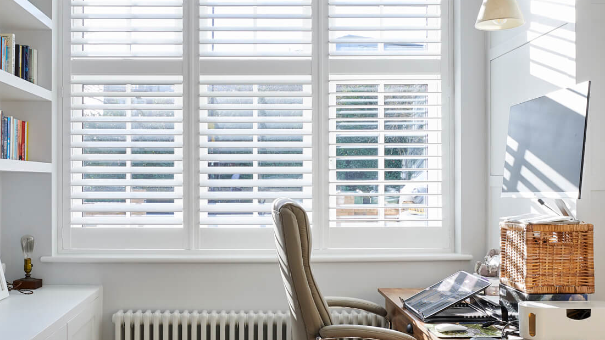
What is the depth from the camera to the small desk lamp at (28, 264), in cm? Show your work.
Edges: (22, 236), (32, 290)
Physical span across the line of sight ≈ 26.9 cm
Apparent span = √((32 - 22)² + (290 - 236)²) = 55 px
Focal length ≈ 580 px
Depth = focal length · physical span / apparent span = 580 · 26.9 / 55 = 283.7 cm
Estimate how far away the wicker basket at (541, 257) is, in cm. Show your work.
Edges: (501, 257), (593, 257)
Physical span across the line of sight ≈ 30.0 cm
Apparent span = 593 - 501 = 92 px
Depth = focal length · physical span / apparent span = 580 · 30.0 / 92 = 189.1 cm
